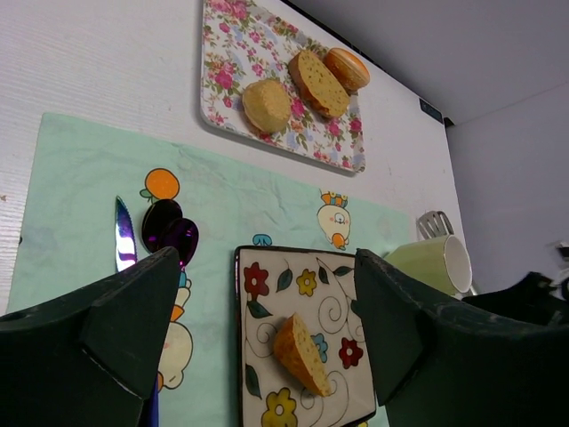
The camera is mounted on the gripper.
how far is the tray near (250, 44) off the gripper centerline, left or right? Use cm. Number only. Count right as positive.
-3.5
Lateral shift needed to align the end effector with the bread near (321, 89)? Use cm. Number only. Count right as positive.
6.7
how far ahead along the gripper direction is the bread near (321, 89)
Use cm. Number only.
39.4
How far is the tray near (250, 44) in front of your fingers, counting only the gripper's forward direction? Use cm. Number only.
40.3
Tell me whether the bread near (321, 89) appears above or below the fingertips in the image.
above
